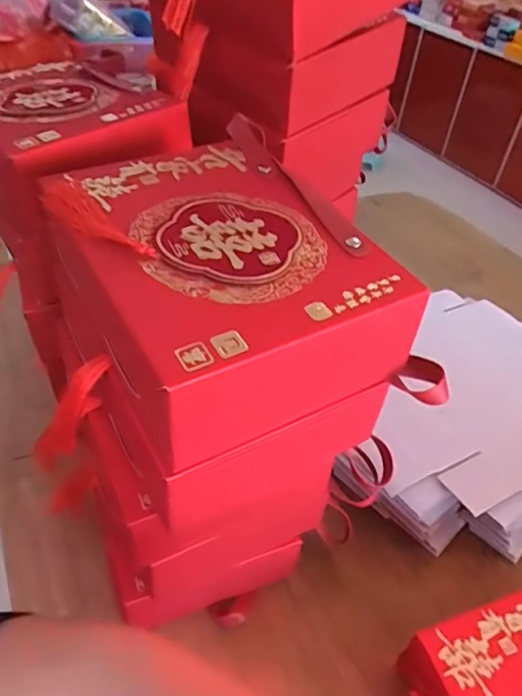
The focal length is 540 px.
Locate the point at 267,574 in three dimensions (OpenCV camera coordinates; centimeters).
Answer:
(0.5, 17.6, 42.1)

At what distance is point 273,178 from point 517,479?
34.4cm

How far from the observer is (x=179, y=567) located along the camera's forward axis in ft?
1.127

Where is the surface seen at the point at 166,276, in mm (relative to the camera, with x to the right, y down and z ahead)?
(-43, -32, 243)

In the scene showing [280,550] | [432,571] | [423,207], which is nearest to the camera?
[280,550]

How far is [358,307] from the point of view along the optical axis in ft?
0.785

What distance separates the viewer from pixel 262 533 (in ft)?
1.202

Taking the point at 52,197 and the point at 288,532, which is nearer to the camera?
the point at 52,197

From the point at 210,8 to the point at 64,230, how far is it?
0.791ft

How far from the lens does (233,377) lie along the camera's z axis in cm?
21.4

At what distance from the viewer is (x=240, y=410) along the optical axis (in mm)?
232

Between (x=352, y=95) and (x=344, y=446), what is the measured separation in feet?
0.982

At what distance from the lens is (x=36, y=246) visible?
1.212 feet

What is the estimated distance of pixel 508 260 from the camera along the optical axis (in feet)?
2.872

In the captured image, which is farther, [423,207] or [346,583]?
[423,207]

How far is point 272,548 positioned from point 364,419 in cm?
14.2

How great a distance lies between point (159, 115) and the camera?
0.391 meters

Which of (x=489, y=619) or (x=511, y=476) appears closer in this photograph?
(x=489, y=619)

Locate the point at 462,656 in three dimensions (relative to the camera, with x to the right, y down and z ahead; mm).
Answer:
(132, 203, 356)

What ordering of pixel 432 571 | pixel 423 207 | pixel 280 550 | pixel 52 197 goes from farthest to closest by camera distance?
pixel 423 207, pixel 432 571, pixel 280 550, pixel 52 197

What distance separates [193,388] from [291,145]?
0.302 m

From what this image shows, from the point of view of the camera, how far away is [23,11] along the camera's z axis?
150.8cm

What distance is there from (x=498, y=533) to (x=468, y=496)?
1.47 inches
